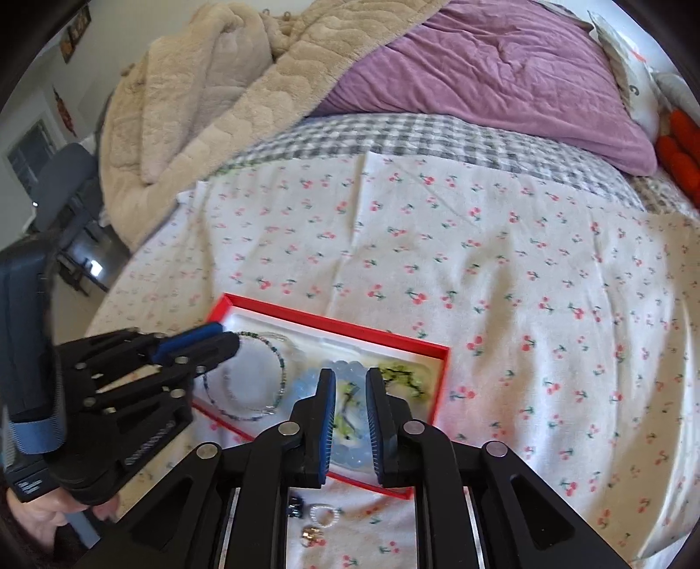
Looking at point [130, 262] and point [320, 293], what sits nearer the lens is point [320, 293].
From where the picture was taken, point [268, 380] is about 18 cm away.
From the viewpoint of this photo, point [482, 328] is 20 cm away.
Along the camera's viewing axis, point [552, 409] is 15 cm out.
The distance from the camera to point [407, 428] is 8 cm.
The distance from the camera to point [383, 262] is 25 cm.
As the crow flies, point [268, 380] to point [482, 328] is 17 cm.
